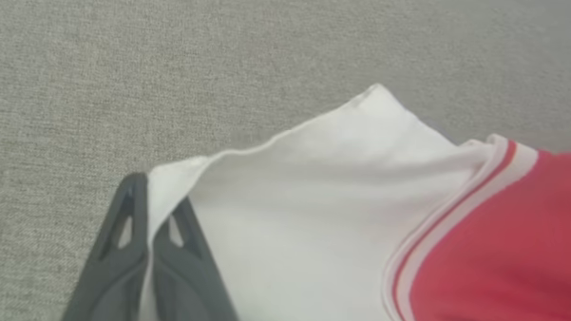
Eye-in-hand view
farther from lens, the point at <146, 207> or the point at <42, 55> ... The point at <42, 55>.
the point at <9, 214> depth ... 15 centimetres.
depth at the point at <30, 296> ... 14 centimetres.
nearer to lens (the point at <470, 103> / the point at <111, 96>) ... The point at <111, 96>.
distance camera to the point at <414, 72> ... 30 centimetres.
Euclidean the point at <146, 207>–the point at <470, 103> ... 25 centimetres.
